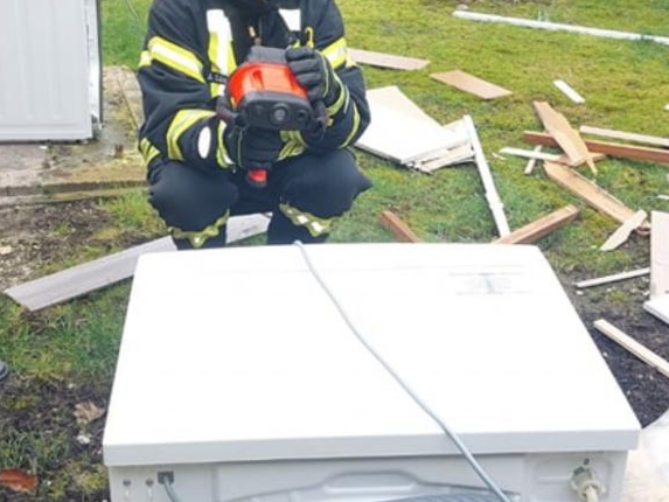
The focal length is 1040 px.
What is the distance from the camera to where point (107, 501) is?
267cm

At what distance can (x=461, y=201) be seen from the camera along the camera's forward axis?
438 centimetres

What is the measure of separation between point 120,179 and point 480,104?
2048mm

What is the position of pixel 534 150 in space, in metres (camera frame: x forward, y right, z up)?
(4.85, 0.93, 0.47)

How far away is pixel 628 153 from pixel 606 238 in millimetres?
789

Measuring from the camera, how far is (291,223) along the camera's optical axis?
329 centimetres

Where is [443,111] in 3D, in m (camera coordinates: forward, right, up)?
(5.27, 0.55, 0.71)

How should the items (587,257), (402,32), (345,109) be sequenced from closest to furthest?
(345,109), (587,257), (402,32)

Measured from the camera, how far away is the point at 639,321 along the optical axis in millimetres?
3648

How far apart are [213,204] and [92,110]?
5.68 feet

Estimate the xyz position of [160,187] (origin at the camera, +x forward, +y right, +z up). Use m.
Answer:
(3.00, -0.50, 0.18)

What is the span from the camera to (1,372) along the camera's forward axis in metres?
2.45

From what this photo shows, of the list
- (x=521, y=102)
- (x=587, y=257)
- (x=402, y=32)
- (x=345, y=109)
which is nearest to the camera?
(x=345, y=109)

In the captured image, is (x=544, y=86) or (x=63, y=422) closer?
(x=63, y=422)

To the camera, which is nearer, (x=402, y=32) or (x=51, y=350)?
(x=51, y=350)

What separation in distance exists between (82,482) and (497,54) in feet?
13.9

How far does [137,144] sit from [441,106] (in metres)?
1.63

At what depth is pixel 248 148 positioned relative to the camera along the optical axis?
9.01ft

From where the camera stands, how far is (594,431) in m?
1.49

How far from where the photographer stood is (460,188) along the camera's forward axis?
14.8 feet

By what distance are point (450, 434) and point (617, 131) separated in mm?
3891

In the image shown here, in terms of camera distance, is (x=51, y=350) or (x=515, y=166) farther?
(x=515, y=166)

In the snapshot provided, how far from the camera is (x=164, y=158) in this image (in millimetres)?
3041
